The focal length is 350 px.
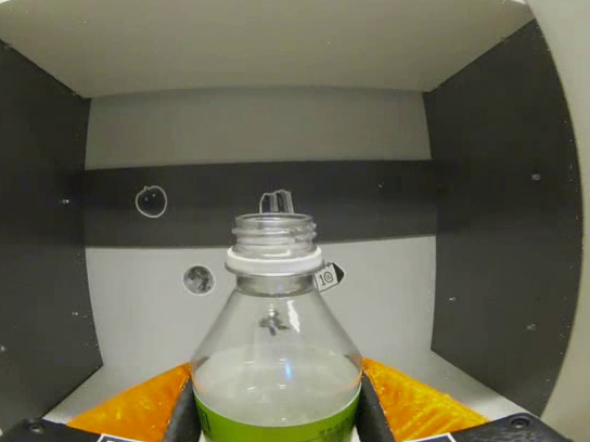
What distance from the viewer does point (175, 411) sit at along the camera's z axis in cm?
9.6

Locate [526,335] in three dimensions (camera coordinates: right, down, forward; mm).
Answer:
(229, 131, 273)

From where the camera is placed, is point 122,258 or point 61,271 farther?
point 122,258

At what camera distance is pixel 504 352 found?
305 mm

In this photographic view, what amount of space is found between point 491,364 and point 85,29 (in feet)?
1.90

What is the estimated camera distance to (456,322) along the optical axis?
41.8cm

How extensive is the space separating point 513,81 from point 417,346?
16.88 inches

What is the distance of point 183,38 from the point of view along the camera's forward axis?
0.935 feet

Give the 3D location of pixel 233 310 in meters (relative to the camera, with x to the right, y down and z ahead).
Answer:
(-0.021, 0.036, 0.117)

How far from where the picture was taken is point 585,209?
200mm

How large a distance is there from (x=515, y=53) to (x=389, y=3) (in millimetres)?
140

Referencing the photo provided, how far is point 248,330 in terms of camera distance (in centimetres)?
11.0

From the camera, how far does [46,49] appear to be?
0.24 meters

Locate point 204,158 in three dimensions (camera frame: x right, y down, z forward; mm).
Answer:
(-115, -90, 431)

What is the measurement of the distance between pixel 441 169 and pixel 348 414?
0.42m

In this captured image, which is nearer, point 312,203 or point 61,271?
point 61,271

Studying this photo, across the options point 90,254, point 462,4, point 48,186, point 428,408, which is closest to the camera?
point 428,408

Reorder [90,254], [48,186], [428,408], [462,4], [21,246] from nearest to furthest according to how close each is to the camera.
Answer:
[428,408] → [462,4] → [21,246] → [48,186] → [90,254]

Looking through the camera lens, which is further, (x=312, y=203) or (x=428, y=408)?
(x=312, y=203)

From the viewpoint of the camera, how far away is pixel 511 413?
25.9 centimetres

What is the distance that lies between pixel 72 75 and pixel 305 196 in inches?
13.56

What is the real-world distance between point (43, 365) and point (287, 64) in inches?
18.54

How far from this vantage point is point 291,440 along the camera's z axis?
0.09 metres
